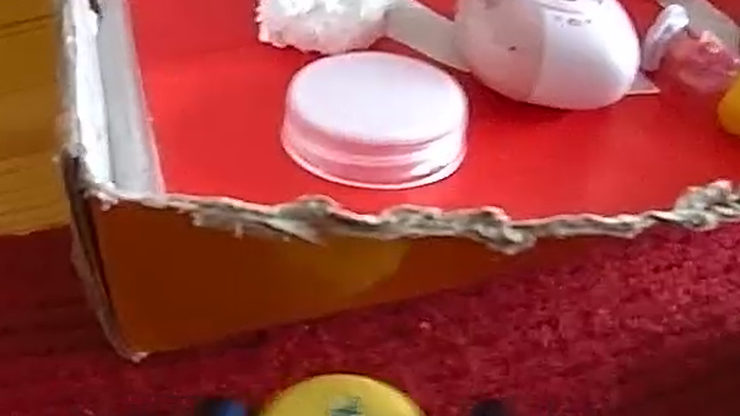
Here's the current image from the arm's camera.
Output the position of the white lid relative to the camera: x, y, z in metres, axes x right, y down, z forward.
(0.005, -0.023, 0.155)
